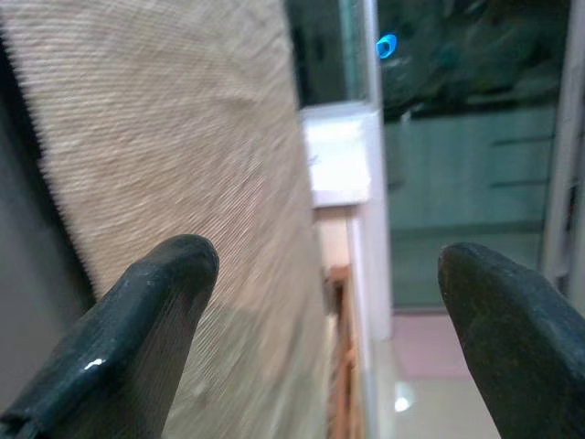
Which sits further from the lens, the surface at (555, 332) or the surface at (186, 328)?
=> Ranking the surface at (186, 328) and the surface at (555, 332) by depth, the farther comes out as the surface at (186, 328).
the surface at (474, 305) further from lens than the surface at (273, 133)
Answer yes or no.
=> No
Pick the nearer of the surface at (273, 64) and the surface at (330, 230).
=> Between the surface at (273, 64) and the surface at (330, 230), the lens is nearest to the surface at (273, 64).
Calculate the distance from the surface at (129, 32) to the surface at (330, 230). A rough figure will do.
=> The distance from the surface at (129, 32) to the surface at (330, 230) is 0.60 m.
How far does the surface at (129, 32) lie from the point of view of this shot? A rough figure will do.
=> Seen from the camera, the surface at (129, 32) lies at a depth of 0.10 m.
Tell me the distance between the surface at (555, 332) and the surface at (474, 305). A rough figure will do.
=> distance from the surface at (555, 332) to the surface at (474, 305) is roughly 0.02 m
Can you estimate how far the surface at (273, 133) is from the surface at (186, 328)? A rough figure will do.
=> From the surface at (186, 328) to the surface at (273, 133) it is 0.17 m.
